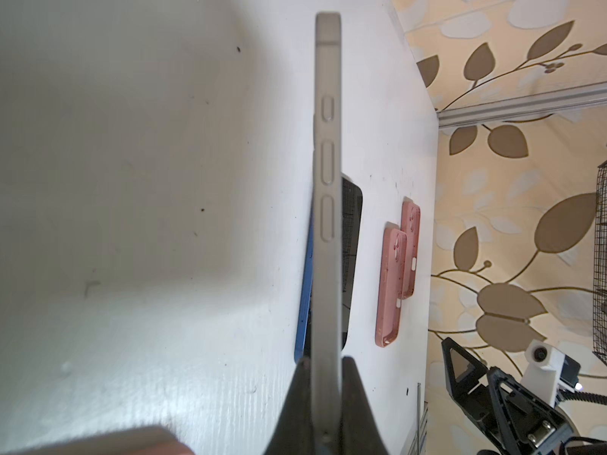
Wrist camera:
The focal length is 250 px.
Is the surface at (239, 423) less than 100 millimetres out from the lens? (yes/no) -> No
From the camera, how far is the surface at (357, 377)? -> It's 7.9 centimetres away.
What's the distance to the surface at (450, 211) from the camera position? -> I'd estimate 65.7 centimetres.
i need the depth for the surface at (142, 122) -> The depth is 10.8 centimetres.
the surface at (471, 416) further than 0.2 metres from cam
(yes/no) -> Yes
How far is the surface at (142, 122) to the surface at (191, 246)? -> About 5.2 centimetres.
